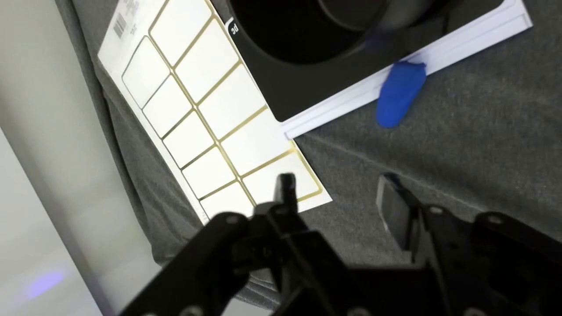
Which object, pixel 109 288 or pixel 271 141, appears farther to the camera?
pixel 109 288

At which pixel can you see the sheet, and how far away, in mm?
(210, 114), 384 mm

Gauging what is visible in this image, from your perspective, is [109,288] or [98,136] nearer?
[98,136]

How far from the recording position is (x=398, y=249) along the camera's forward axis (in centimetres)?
30.7

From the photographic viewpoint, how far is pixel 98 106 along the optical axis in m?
0.47

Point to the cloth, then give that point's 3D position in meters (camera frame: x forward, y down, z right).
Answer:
[478,123], at (0.227, -0.025, 0.139)

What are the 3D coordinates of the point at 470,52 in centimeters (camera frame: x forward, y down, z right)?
(20.9, -6.9, 12.3)

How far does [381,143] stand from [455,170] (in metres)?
0.06

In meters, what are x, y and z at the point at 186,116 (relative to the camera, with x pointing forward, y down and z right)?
(0.412, -0.055, -0.121)

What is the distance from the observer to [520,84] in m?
0.20

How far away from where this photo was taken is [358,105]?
0.27 metres

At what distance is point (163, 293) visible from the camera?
3.27 inches

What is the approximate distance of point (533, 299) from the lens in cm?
10.2

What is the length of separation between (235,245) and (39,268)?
50.4 cm

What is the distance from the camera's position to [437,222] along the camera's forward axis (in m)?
0.12

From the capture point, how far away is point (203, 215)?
0.48 m

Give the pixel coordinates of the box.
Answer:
[334,106]

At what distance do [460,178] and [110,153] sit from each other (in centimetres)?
49.1

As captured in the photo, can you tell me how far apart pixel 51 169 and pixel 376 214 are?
44.4 cm
